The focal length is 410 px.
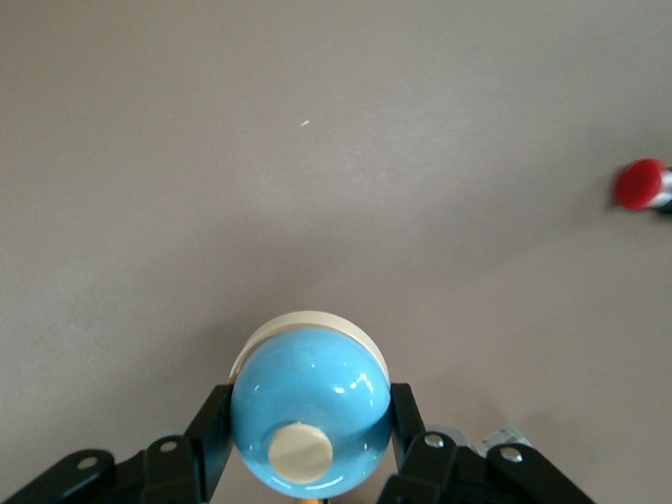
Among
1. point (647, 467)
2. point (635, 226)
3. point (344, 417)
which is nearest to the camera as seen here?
point (344, 417)

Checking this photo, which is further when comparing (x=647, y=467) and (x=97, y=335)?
(x=647, y=467)

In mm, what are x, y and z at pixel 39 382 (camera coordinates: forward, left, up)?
(305, 227, -98)

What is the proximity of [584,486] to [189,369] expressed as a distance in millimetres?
340

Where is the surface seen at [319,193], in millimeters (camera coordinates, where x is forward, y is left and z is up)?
(302, 14, 44)

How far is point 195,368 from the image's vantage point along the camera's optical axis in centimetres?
31.1

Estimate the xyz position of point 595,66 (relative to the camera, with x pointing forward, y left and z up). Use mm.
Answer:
(302, -193, 140)

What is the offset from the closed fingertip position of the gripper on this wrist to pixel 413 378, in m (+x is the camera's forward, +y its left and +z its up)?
(0.157, -0.070, -0.039)

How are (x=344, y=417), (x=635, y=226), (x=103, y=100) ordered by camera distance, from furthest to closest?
(x=635, y=226), (x=103, y=100), (x=344, y=417)

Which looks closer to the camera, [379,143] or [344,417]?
[344,417]

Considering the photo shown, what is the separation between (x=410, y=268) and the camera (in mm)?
311

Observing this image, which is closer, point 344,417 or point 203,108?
point 344,417

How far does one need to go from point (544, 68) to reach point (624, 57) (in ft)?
0.202

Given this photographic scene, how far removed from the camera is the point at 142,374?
30.9cm

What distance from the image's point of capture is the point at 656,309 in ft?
1.064

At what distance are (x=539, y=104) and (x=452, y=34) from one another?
3.29 inches

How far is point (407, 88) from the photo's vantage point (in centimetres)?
29.7

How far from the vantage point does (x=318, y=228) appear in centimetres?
30.5

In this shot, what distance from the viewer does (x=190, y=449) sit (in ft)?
0.364

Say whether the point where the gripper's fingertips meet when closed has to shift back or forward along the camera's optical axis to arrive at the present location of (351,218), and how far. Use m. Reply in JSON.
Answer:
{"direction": "forward", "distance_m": 0.141}

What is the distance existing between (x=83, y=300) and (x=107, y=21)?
7.90 inches

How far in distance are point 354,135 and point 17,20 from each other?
0.803 ft

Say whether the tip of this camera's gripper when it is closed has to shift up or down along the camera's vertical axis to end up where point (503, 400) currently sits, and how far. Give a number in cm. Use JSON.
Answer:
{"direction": "down", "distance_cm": 5.9}

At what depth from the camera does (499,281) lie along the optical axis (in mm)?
316

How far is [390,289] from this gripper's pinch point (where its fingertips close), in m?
0.160

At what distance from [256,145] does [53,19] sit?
162 mm

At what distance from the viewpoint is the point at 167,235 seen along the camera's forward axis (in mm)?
299
